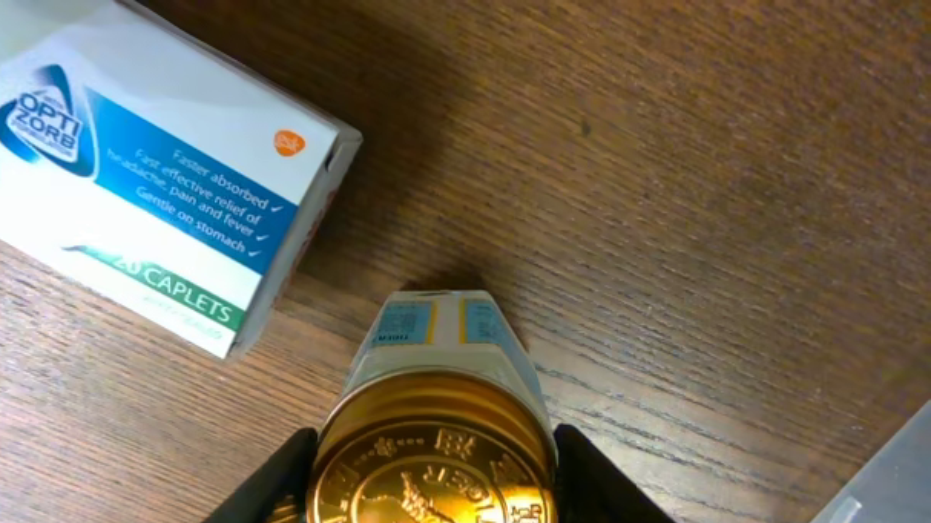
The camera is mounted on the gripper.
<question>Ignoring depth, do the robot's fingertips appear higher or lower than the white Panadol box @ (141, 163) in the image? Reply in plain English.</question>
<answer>The robot's fingertips are lower in the image.</answer>
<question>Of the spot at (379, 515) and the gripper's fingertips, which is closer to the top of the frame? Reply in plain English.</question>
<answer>The gripper's fingertips are closer to the top edge than the spot at (379, 515).</answer>
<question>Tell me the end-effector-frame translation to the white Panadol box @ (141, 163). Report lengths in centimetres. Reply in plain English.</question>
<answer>4.9 centimetres to the left, 5.3 centimetres up and 1.2 centimetres forward, relative to the hand.</answer>
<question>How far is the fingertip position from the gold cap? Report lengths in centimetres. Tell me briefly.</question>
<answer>2.1 centimetres, roughly.</answer>
